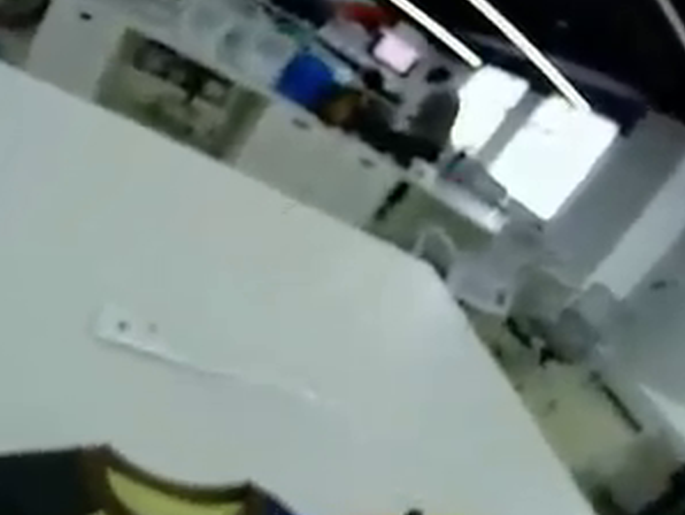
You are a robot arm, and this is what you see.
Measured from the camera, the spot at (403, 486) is forty-seven centimetres away.
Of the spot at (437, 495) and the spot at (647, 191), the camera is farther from the spot at (647, 191).
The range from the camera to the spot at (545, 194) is six hundred thirty-three centimetres.
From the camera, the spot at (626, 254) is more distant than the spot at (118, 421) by three hundred forty-six centimetres.
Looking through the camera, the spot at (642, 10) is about two hundred ninety-five centimetres away.
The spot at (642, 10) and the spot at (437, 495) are three hundred ninety-nine centimetres apart.
